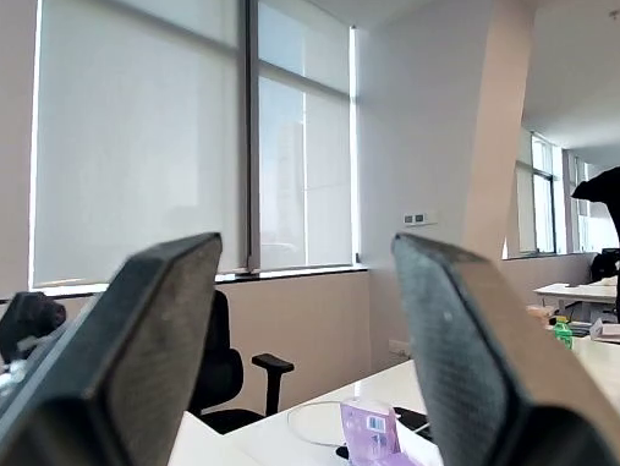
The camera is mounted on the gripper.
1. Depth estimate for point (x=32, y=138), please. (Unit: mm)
Somewhere near 1475mm.
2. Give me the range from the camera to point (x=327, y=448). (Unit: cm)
The camera is 76.7cm from point (x=327, y=448).
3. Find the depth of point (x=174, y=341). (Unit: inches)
It's about 2.9in away.
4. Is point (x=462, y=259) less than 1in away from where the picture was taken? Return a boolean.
false
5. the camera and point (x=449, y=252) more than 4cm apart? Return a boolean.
true
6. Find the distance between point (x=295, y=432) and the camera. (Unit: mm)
Depth: 829mm.
